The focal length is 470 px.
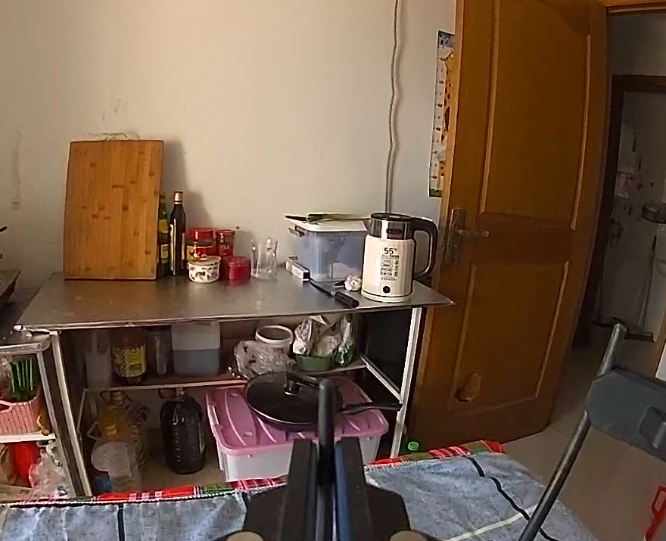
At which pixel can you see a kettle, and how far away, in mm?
[393,258], 1275 mm

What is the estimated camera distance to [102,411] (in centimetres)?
130.1

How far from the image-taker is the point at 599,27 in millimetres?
1493

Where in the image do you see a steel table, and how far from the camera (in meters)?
(238, 303), 1.223 meters

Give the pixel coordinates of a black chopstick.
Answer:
[324, 417]

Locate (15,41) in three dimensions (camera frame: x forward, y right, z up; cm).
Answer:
(110.3, -99.3, 77.8)

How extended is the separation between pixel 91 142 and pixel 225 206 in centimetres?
49.5

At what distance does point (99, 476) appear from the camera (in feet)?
3.926

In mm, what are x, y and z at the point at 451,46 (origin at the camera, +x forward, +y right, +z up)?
(1680, 471, 911)

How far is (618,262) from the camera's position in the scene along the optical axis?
10.602ft

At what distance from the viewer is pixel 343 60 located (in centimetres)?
154.3

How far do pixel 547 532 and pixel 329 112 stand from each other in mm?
1434

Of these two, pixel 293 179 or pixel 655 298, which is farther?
pixel 655 298

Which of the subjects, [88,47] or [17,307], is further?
[88,47]

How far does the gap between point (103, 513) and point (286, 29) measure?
1497 mm

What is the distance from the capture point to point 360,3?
1507 mm

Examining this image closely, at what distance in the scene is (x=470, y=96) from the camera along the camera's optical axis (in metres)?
1.355

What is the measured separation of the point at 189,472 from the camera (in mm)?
1489

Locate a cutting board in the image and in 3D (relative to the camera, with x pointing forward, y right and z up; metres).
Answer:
[113,209], at (1.321, -0.671, 0.205)

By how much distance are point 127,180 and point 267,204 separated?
47.7 centimetres

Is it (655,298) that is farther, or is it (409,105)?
(655,298)

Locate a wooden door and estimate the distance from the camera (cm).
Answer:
(518, 205), 152.9 cm
